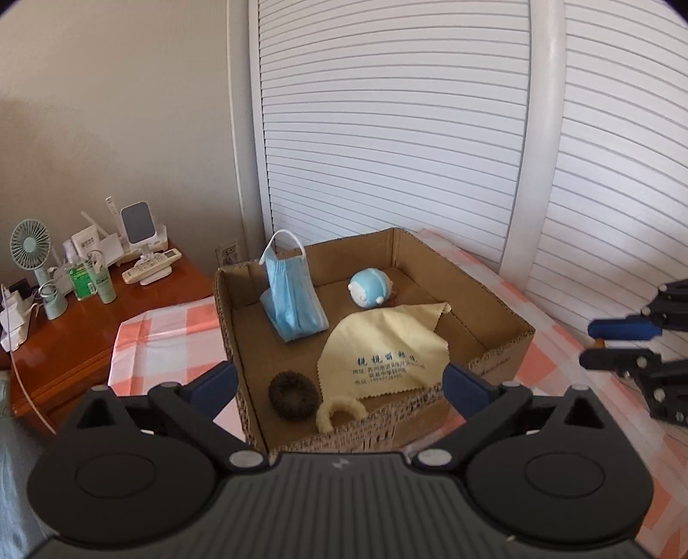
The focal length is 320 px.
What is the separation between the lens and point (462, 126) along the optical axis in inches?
17.53

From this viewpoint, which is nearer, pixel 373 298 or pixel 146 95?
pixel 373 298

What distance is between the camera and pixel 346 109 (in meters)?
0.594

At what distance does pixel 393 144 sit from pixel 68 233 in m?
0.810

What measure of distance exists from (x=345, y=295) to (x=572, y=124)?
38.8 centimetres

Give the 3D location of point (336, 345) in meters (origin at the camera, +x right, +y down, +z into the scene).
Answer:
(-0.002, 0.056, 0.314)

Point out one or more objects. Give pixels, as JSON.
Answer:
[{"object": "cardboard box", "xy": [503, 340]}, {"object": "cream fluffy ring", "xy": [340, 413]}]

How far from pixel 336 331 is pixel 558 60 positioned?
445 mm

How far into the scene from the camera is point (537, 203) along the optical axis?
1.245 ft

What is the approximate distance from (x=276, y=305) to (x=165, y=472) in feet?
0.868

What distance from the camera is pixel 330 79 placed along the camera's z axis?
0.582 m

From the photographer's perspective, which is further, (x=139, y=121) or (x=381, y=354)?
(x=139, y=121)

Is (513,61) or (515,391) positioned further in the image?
(513,61)

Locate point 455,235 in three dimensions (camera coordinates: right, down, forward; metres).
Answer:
(0.212, -0.098, 0.554)

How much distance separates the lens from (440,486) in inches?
2.02

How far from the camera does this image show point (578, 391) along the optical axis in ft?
0.249

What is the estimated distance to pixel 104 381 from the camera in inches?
16.43

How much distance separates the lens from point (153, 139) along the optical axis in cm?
67.0
